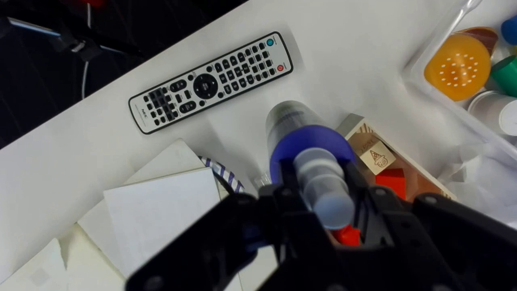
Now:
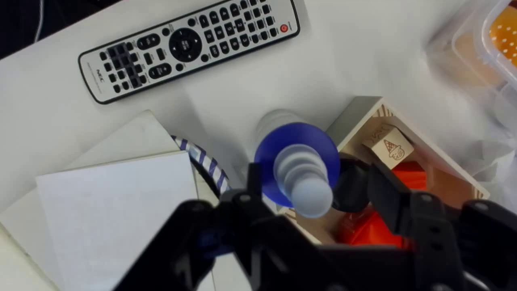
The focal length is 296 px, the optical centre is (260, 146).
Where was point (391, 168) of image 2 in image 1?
[376, 173]
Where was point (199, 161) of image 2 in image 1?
[220, 174]
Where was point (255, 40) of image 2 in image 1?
[258, 79]
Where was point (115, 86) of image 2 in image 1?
[155, 120]
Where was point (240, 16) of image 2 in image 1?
[246, 61]
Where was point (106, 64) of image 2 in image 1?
[148, 105]
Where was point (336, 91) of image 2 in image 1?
[328, 112]
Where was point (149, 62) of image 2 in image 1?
[179, 101]
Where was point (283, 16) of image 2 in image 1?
[279, 59]
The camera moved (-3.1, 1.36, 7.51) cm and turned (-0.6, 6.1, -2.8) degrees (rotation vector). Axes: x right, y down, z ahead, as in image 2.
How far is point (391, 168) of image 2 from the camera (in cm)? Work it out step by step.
In image 1: (376, 173)
Lens distortion: small
Without the rotation = (376, 173) rotated by (0.6, -6.1, 2.8) degrees = (340, 174)
Shift in x = 340 - 391 = -51 px
Pixels from centre = 340 - 260 = 80 px
Depth = (focal length * move right - pixels from centre * move ahead) / shift = (296 * (-3.1) - 80 * 7.51) / (-51) = (-917.6 - 600.8) / (-51) = -1518.4 / (-51) = 29.8 cm
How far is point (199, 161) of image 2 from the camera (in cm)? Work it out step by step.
In image 1: (220, 174)
Lens distortion: small
Without the rotation = (220, 174) rotated by (0.6, -6.1, 2.8) degrees = (186, 169)
Shift in x = 186 - 199 = -13 px
Pixels from centre = 186 - 260 = -74 px
Depth = (focal length * move right - pixels from centre * move ahead) / shift = (296 * (-3.1) - (-74) * 7.51) / (-13) = (-917.6 - (-555.74)) / (-13) = -361.86 / (-13) = 27.8 cm
